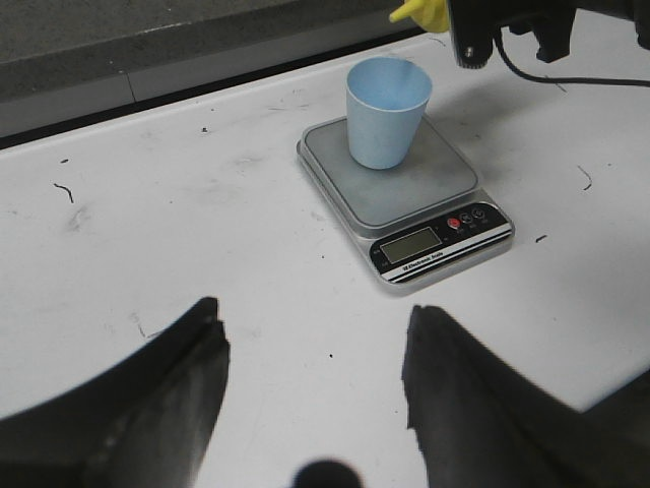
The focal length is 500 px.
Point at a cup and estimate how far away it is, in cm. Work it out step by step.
Location: (389, 88)
Edges: (388, 57), (388, 168)
Size in pixels = 168 - 57 = 111 px
Real size ≈ 10.1 cm
Depth = focal length * real size / size in pixels = 500 * 10.1 / 111 = 45.5 cm
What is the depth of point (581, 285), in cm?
45.5
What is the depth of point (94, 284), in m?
0.436
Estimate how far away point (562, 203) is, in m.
0.517
